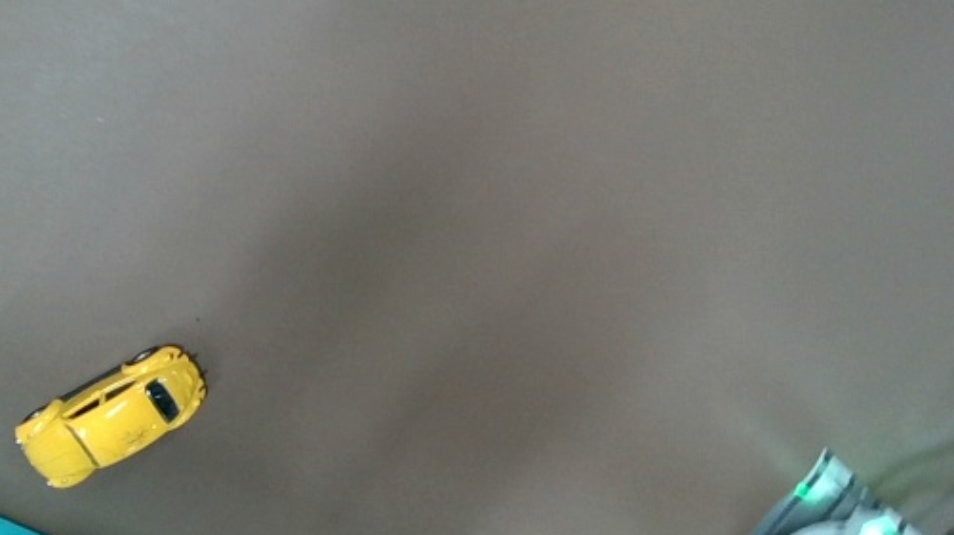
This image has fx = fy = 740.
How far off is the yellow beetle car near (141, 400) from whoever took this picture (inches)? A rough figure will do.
Maybe 16 inches.
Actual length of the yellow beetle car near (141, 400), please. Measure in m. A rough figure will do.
It's about 0.10 meters long.
